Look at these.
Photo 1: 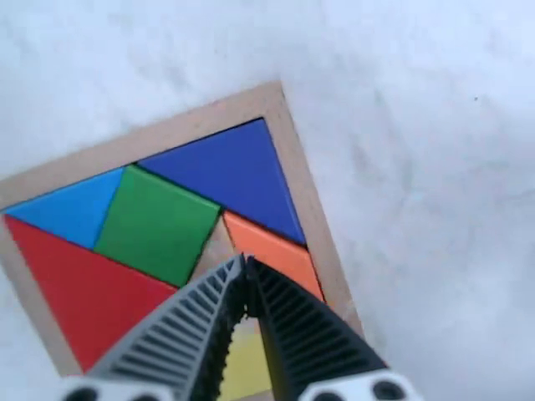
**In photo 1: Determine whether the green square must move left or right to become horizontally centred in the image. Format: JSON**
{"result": "right"}

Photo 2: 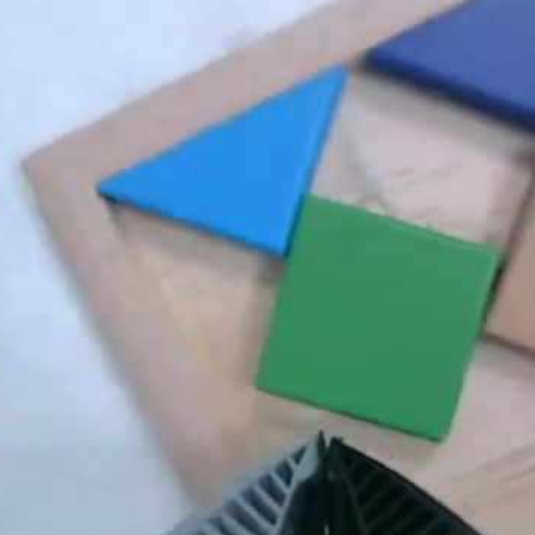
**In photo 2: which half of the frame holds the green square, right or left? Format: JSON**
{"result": "right"}

